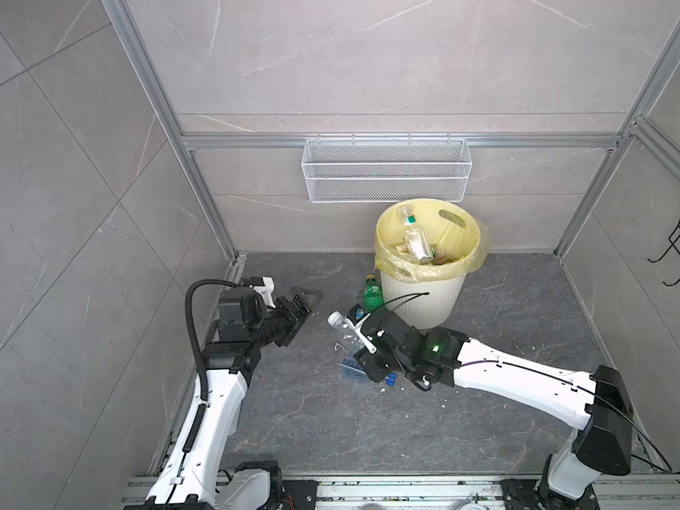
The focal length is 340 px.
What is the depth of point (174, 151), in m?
0.93
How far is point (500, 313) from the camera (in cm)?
107.2
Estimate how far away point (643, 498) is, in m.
0.77
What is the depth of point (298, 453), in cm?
81.5
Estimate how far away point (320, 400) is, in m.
0.90
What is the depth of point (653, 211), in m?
0.87
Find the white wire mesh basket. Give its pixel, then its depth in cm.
(324, 172), 90.8 cm
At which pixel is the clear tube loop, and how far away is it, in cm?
(372, 507), 77.0 cm
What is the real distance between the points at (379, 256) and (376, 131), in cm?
35.3
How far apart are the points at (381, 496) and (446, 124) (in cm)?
92.6
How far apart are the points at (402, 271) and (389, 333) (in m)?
0.28
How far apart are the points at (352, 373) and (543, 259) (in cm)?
80.7
